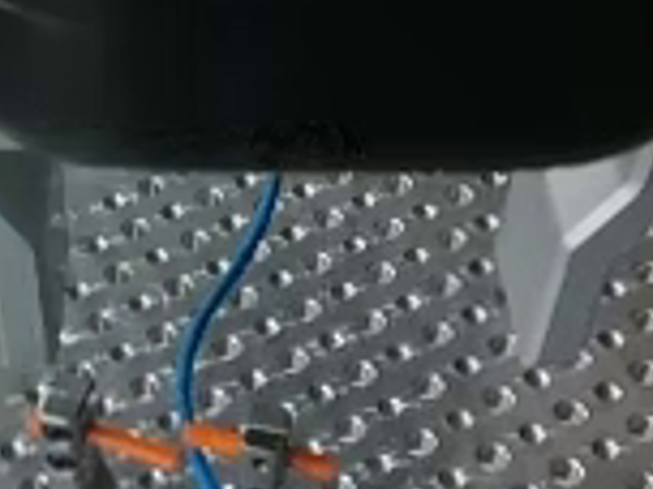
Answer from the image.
Input: Can you tell how far the spot at (431, 422) is from the camera (cm)?
Output: Around 37.8 cm.
Input: Can you tell how far the spot at (461, 298) is from the camera (cm)?
Output: Around 41.0 cm.
Input: Can you tell how far the spot at (539, 439) is from the camera (cm)?
Output: Around 38.0 cm.
